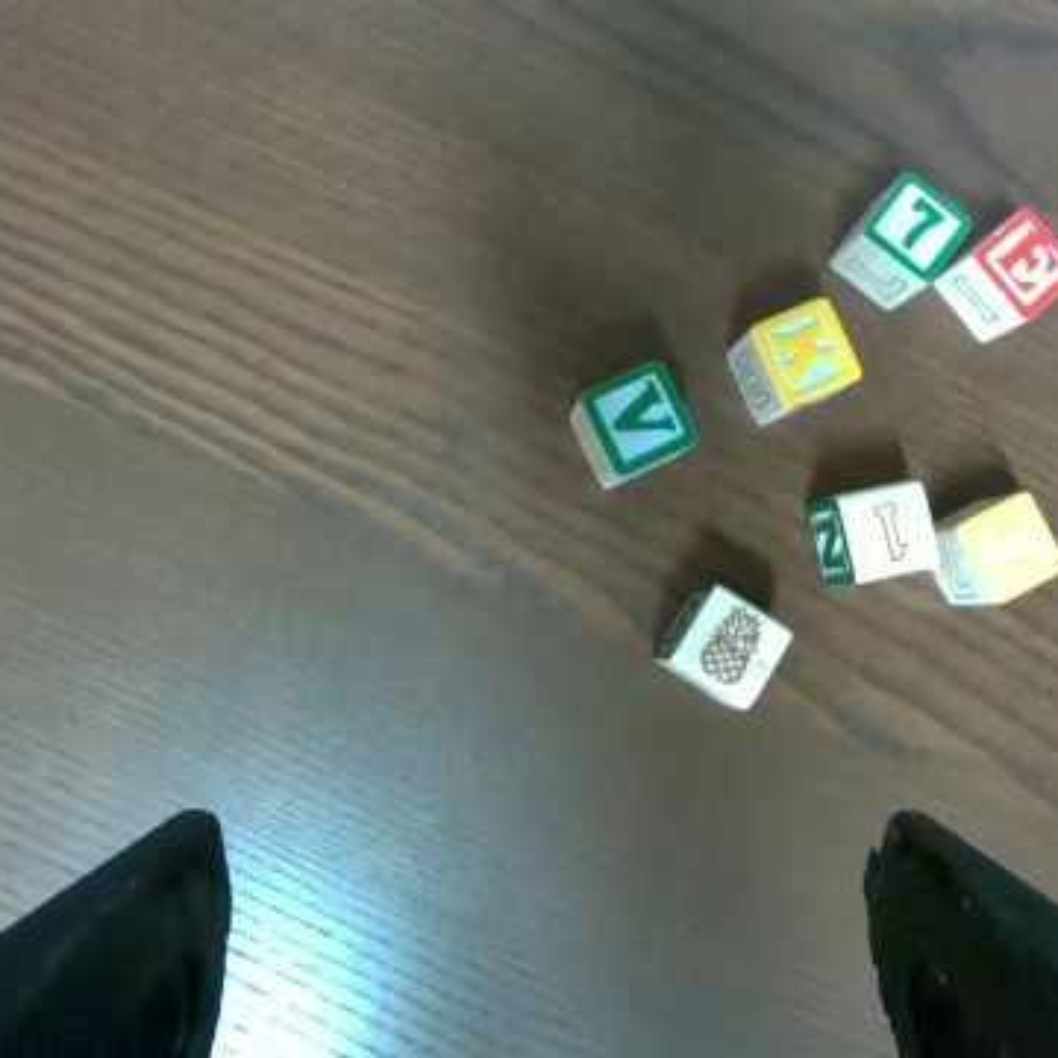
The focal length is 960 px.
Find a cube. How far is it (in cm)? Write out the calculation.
Location: (891, 260)
Endpoints: (864, 213), (938, 271)
Span in the image = √((938 - 864)² + (271 - 213)²) = 94 px
Actual span ≈ 3.2 cm
Depth = focal length × actual span / span in the image = 960 × 3.2 / 94 = 32.7 cm
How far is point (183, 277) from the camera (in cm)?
32.9
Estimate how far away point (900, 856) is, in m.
0.092
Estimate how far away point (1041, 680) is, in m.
0.345
